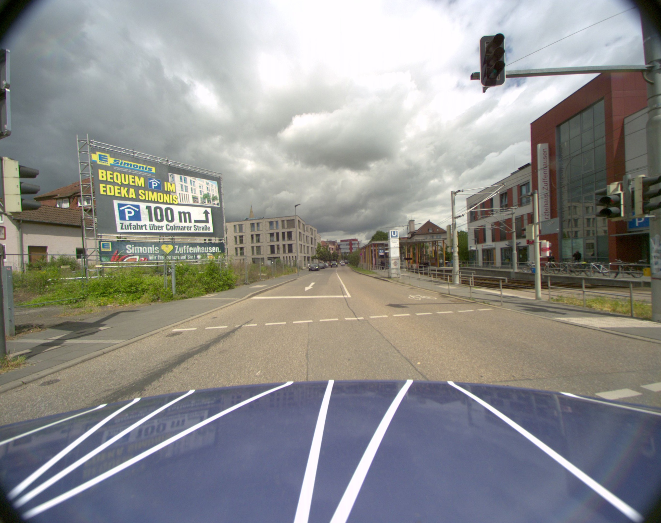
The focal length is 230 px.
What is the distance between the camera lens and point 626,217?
506 cm

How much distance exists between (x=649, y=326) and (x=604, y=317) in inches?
37.2

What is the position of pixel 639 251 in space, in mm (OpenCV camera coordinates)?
(24769, -975, 18651)

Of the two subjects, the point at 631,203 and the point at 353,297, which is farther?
the point at 353,297

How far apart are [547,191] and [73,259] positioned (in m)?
43.7

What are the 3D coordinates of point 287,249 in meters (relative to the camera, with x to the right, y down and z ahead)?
(-12.28, -4.16, 64.17)

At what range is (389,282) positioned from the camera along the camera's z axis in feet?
59.2

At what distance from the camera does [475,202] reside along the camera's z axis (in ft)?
131

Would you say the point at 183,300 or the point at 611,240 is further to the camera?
the point at 611,240

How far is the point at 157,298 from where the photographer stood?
964 cm

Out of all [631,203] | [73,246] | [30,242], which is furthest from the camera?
[73,246]

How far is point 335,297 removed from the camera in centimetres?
1162

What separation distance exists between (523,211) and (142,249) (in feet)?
126

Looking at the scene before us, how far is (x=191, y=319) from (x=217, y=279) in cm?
580

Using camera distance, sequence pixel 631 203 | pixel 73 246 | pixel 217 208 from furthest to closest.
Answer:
pixel 73 246 → pixel 217 208 → pixel 631 203

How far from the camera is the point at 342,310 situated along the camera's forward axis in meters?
8.47

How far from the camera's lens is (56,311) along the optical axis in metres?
8.68

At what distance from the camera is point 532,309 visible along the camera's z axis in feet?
25.8

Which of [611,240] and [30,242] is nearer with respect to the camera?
[30,242]

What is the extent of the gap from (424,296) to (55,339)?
12649 millimetres

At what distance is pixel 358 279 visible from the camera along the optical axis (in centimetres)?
2350

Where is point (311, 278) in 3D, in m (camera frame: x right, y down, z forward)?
(-2.07, 1.46, 23.41)

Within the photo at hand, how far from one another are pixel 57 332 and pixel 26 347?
4.65ft
